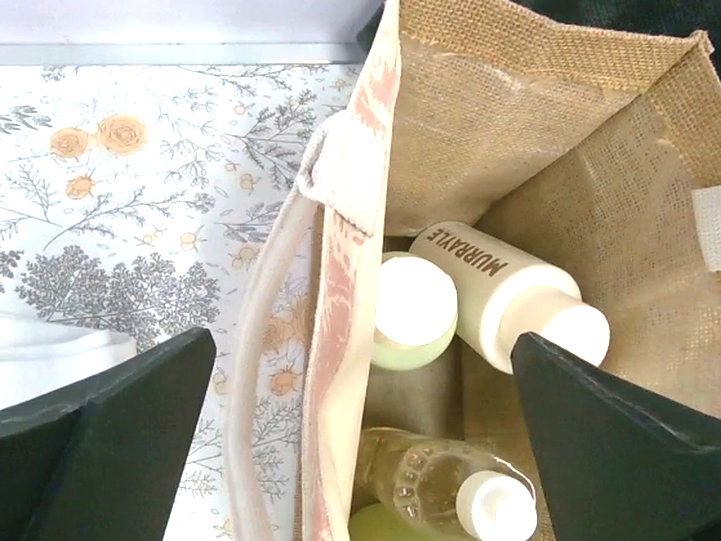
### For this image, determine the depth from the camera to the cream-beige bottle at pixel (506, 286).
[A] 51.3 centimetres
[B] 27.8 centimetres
[B] 27.8 centimetres

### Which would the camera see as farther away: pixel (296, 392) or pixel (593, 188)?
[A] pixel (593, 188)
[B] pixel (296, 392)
[B] pixel (296, 392)

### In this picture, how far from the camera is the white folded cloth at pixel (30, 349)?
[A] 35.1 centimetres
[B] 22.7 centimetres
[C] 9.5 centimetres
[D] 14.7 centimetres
[A] 35.1 centimetres

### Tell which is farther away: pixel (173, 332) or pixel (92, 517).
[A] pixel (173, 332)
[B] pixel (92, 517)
[A] pixel (173, 332)

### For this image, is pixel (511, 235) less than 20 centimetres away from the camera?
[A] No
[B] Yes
[A] No

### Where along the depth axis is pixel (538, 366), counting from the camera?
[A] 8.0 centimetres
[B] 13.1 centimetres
[B] 13.1 centimetres

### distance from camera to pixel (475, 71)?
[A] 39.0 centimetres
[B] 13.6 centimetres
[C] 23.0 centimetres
[C] 23.0 centimetres

